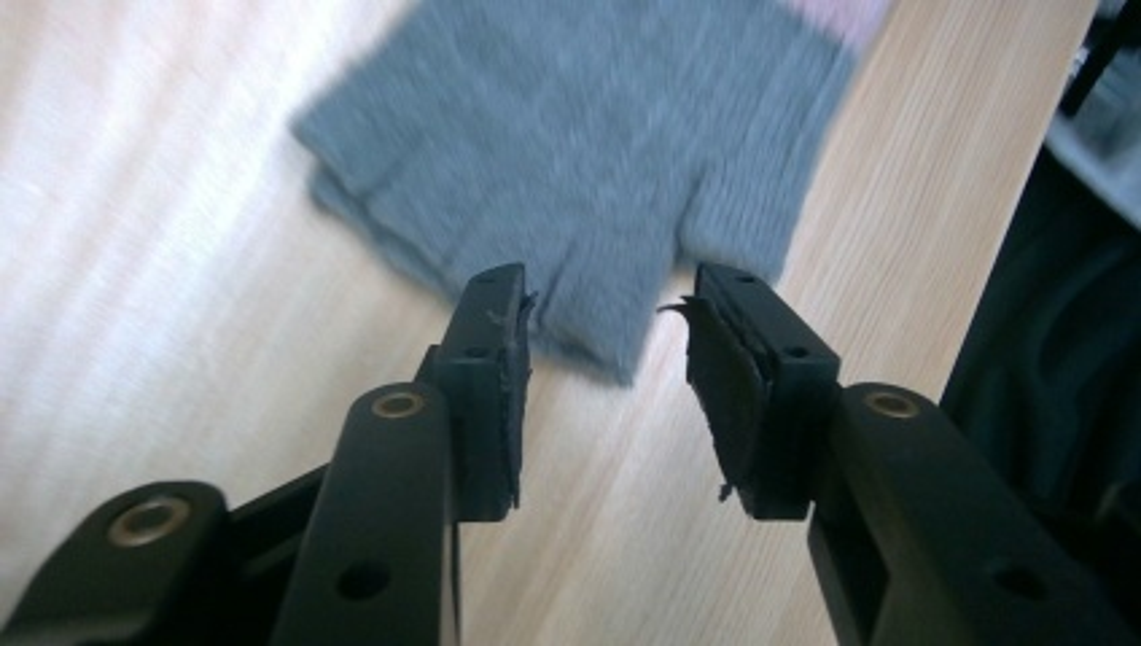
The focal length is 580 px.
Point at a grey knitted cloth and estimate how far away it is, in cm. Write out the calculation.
Pixel: (579, 138)
Edges: (313, 191), (805, 191)
Apparent size = 805 − 313 = 492 px
Real size ≈ 13.4 cm
Depth = focal length × real size ÷ apparent size = 580 × 13.4 ÷ 492 = 15.8 cm
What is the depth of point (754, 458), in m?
0.083
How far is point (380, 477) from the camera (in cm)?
6.2
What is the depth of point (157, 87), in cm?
13.7
